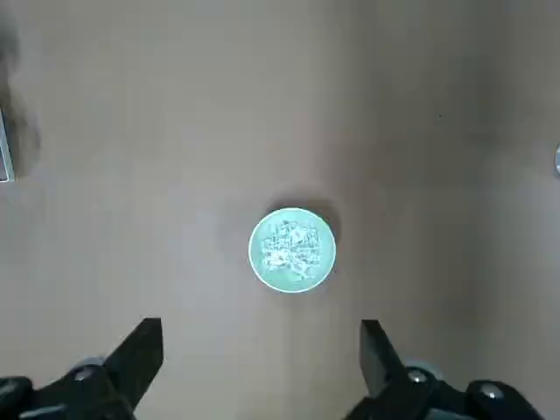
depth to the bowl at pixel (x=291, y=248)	0.564 m
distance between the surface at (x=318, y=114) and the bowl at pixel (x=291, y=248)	0.226 m
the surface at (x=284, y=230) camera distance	0.564 m
